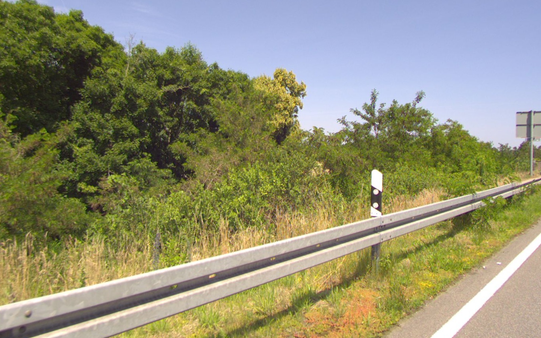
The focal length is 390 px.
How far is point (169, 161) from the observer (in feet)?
96.9

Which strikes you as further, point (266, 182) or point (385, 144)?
point (385, 144)

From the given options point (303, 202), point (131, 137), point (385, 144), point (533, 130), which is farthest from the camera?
point (533, 130)

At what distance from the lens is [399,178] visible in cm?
1507

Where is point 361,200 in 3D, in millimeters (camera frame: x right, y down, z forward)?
(2753, 919, 12157)

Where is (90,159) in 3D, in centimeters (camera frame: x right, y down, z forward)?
(-1047, -55, 2222)

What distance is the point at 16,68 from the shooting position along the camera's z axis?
2255 centimetres

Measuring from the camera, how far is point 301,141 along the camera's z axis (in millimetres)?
10942

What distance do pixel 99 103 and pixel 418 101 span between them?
1992cm

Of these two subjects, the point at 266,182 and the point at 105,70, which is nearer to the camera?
the point at 266,182

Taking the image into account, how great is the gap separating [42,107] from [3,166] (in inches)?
741

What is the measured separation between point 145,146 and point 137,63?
587cm

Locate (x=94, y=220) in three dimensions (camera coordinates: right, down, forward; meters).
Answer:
(-4.30, 1.21, 9.39)

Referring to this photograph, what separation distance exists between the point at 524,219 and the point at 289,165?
206 inches

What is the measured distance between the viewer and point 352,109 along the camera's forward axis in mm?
24958

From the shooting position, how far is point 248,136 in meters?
11.1

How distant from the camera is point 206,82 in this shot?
2562 cm

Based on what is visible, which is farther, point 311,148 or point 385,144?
point 385,144

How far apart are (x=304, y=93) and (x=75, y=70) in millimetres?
18914

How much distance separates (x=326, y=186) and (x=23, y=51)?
61.6ft

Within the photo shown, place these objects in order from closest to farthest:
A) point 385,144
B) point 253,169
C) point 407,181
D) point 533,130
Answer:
point 253,169 → point 407,181 → point 385,144 → point 533,130

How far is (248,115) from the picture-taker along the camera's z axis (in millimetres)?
11512

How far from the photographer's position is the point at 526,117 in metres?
27.1
